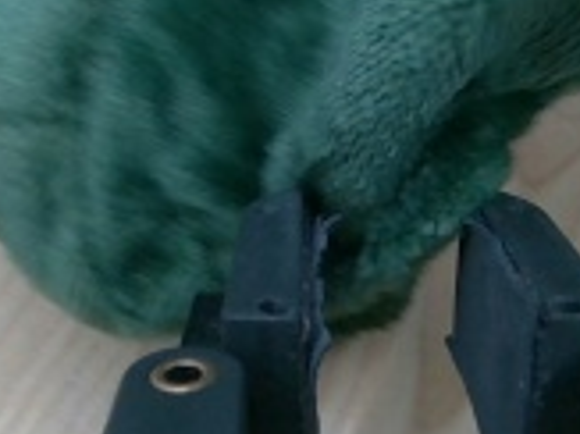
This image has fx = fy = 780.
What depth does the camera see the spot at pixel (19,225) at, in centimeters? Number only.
10.7
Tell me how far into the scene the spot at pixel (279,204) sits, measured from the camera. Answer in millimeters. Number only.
93
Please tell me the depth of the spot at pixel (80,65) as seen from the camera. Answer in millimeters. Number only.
104
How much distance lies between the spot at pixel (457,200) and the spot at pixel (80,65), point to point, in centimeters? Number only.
5.3
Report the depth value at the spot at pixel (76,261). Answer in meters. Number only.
0.103
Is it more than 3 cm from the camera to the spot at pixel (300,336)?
yep
